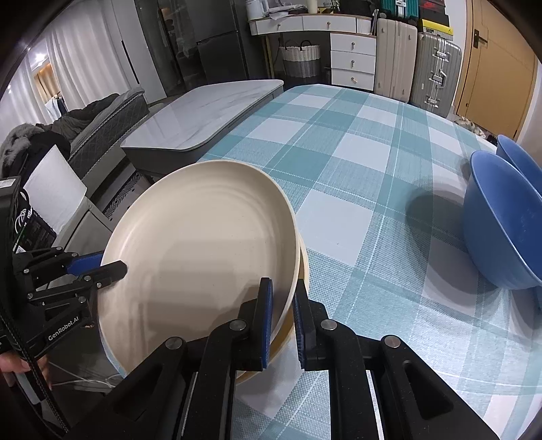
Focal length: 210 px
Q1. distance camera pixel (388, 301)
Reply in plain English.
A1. Pixel (388, 301) is at a depth of 16.1 cm.

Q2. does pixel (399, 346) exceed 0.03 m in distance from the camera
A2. Yes.

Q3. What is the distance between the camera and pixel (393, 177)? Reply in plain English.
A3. The distance between the lens and pixel (393, 177) is 23.8 cm.

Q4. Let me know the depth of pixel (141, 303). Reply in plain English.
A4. The camera is separated from pixel (141, 303) by 15.1 cm.

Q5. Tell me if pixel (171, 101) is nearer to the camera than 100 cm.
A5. No.

